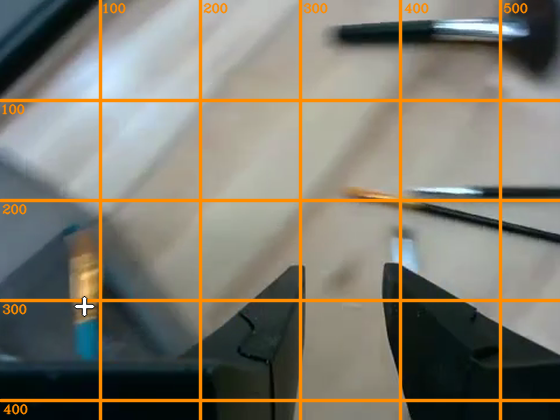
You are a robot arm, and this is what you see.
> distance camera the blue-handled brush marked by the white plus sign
213 mm
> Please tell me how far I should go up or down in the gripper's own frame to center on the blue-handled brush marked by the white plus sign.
67 mm down
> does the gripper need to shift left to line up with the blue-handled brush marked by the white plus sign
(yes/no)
yes
